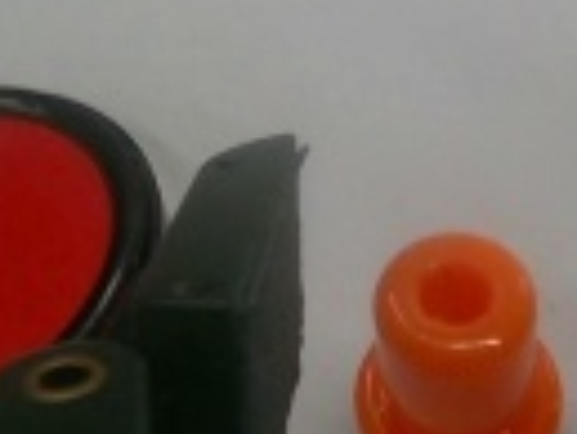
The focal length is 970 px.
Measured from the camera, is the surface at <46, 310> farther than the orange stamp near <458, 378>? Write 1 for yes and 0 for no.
1

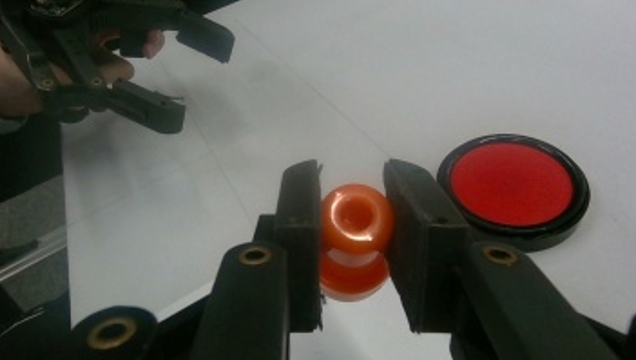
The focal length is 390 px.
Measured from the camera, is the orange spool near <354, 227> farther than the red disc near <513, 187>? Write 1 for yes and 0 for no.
0

